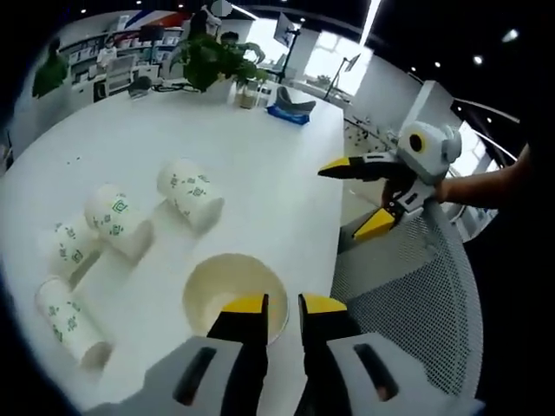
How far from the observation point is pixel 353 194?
2.100m

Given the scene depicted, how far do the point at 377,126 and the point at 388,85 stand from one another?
1478mm

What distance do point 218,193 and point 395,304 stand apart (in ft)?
0.876

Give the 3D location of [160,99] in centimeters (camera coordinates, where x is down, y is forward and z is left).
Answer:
(-45.4, 54.1, 50.5)

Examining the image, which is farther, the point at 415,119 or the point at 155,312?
the point at 415,119

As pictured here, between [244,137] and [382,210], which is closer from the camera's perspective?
[382,210]

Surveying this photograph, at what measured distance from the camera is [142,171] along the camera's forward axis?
10.38 inches

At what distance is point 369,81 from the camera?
3829 mm

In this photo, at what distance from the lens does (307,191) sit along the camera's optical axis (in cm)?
36.9

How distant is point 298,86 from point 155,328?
11.771ft

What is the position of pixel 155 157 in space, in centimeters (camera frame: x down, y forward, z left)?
(-10.3, 29.9, 25.6)

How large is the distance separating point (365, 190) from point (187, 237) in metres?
2.436

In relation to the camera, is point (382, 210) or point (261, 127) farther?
point (261, 127)

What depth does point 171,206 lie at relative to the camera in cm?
23.9

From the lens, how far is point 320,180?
41.5cm

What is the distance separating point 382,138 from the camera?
3.644 m

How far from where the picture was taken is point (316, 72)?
13.540 ft
